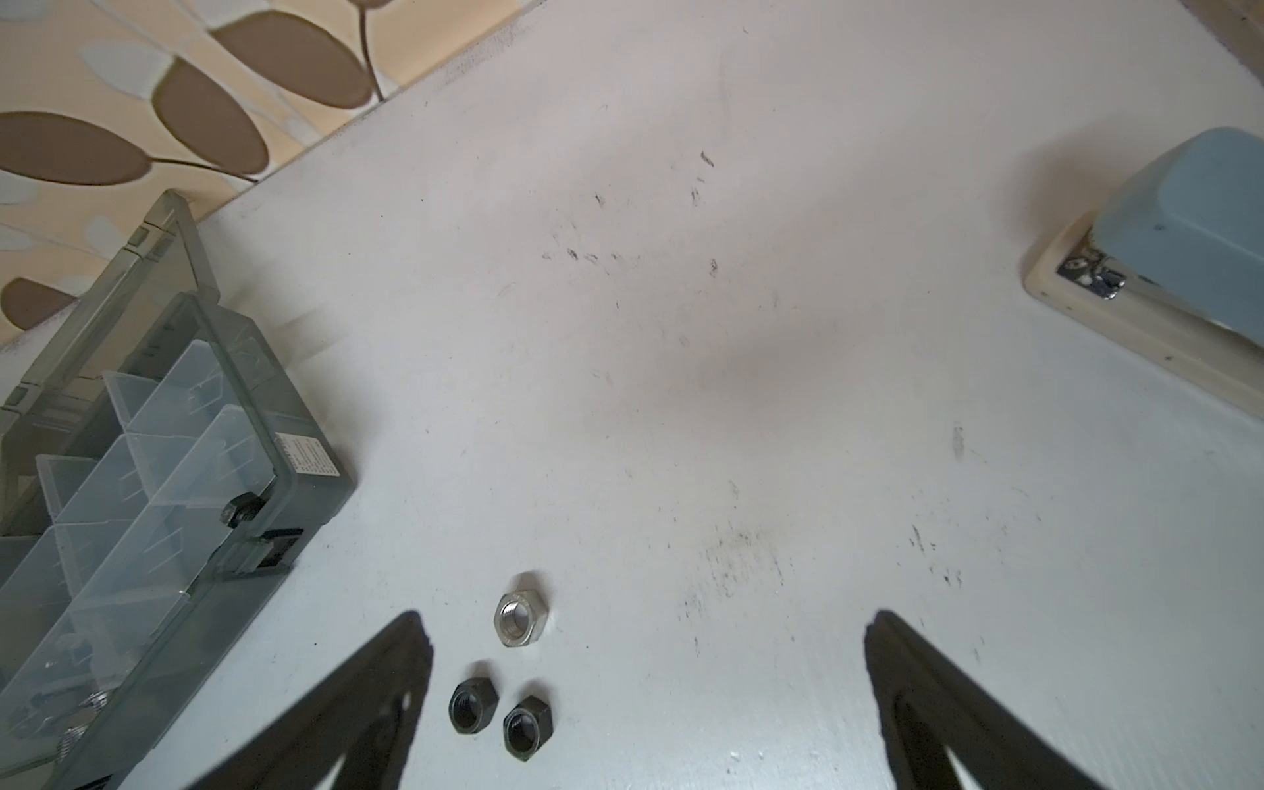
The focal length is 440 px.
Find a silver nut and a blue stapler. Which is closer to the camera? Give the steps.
Silver nut: pixel (520, 618), depth ≈ 23.8 cm
Blue stapler: pixel (1152, 270), depth ≈ 15.1 cm
Depths: 15.1 < 23.8
Answer: blue stapler
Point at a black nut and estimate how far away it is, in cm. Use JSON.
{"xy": [471, 706], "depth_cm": 23.2}
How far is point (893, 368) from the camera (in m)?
0.209
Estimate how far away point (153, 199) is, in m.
0.432
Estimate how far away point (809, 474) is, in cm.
21.0
